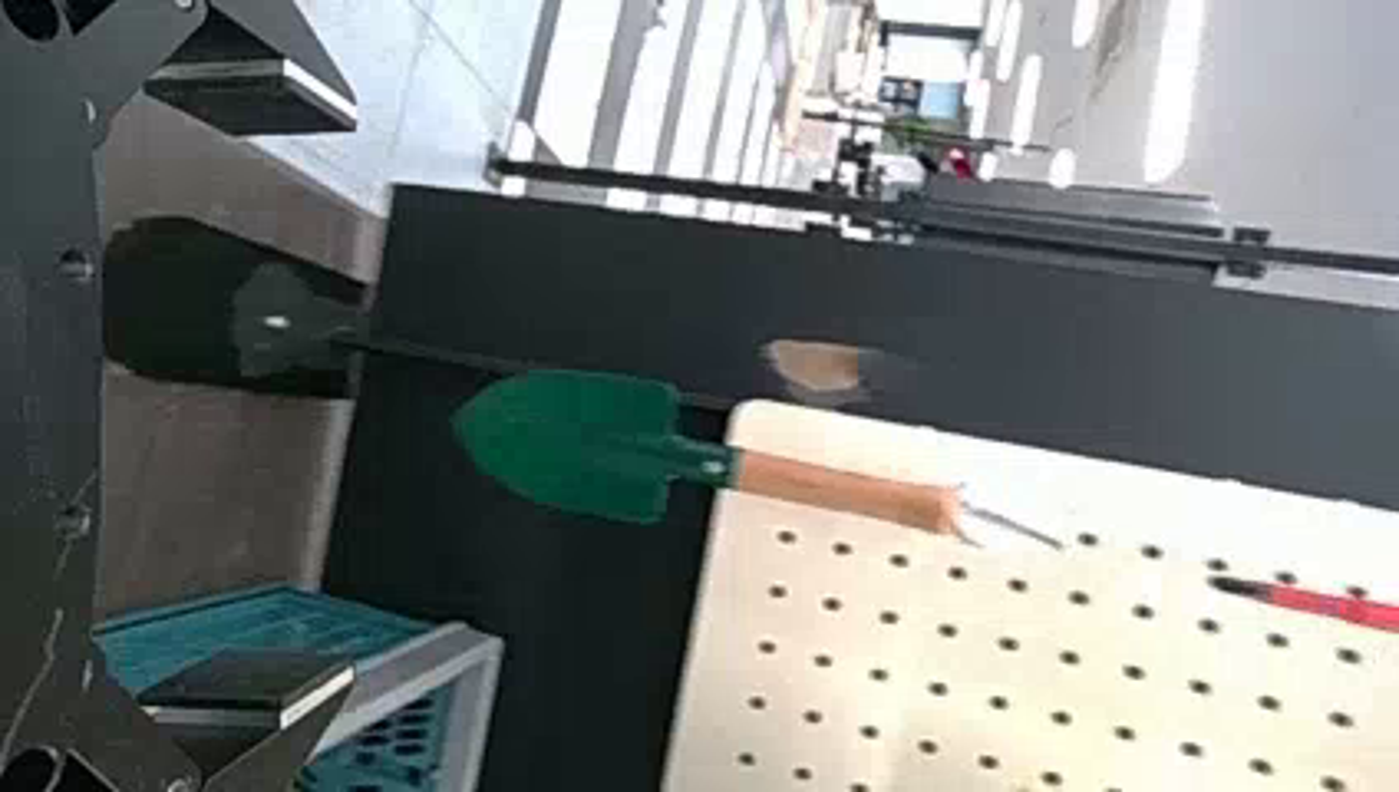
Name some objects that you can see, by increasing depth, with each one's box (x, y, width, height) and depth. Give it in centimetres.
red pen: [1211, 578, 188, 56]; 25.9 cm
white pegboard: [667, 403, 732, 389]; 36.8 cm
teal plastic basket: [96, 587, 356, 205]; 41.3 cm

